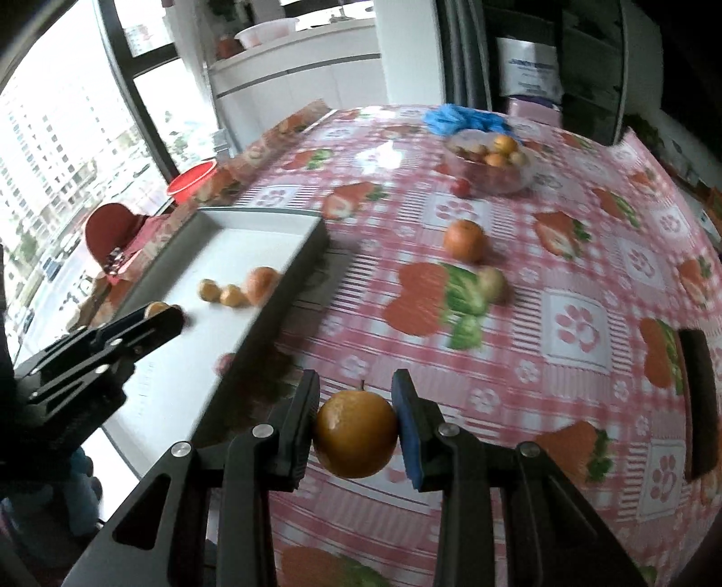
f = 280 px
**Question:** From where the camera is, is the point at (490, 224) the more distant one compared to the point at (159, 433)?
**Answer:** Yes

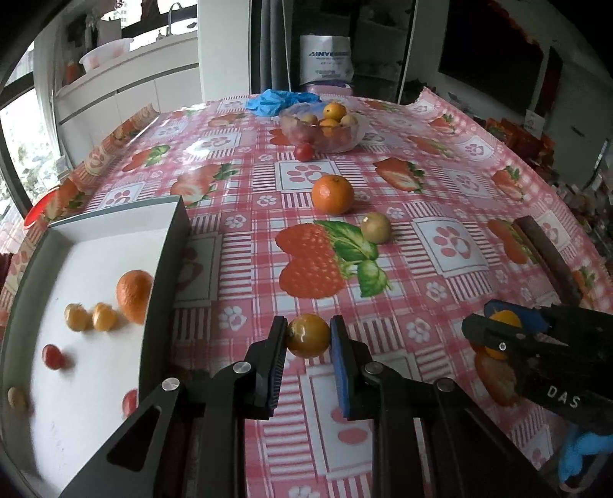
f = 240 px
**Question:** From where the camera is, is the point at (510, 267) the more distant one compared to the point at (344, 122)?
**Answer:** No

